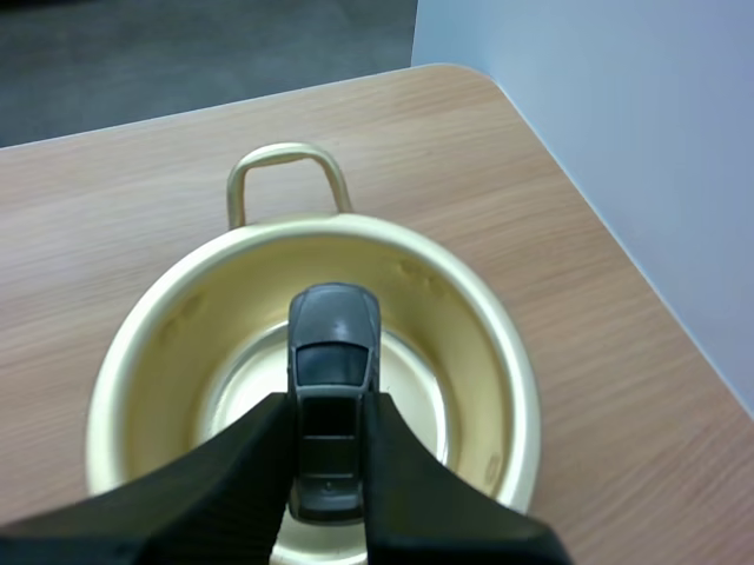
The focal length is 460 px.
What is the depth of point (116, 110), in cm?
130.9
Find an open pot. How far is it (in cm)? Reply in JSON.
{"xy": [495, 377], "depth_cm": 18.0}
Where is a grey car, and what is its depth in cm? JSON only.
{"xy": [333, 341], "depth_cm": 11.8}
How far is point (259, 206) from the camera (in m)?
0.299
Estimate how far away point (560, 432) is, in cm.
24.1
